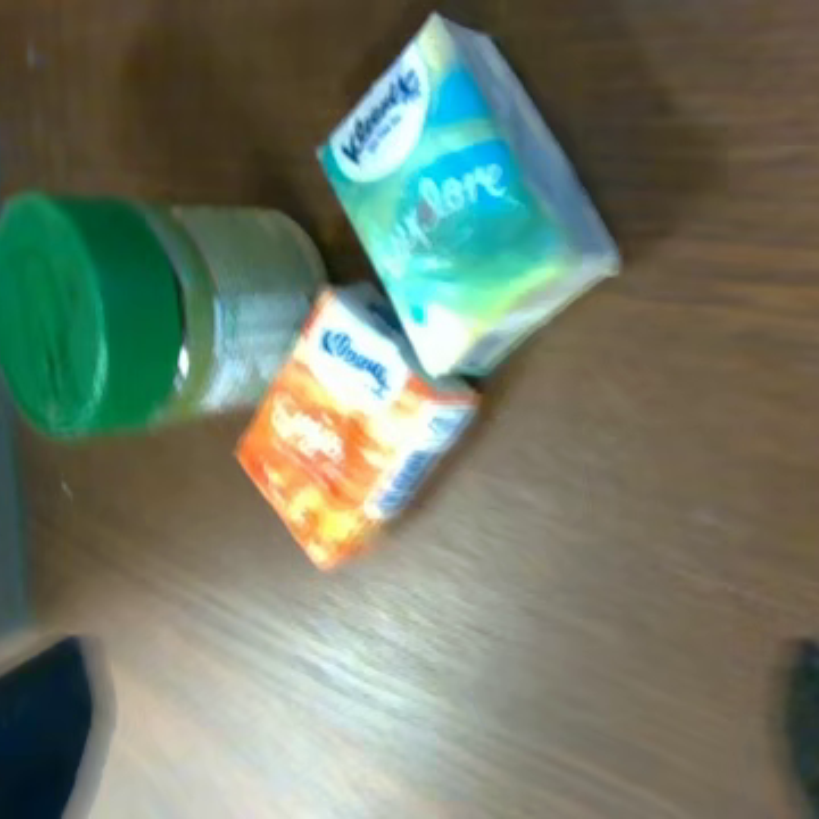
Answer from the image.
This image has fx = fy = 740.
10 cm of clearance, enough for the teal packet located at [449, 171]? yes
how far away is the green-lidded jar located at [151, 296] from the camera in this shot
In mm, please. 190 mm
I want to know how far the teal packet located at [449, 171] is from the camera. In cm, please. 17.6 cm
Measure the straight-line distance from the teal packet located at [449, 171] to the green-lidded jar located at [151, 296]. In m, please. 0.082 m
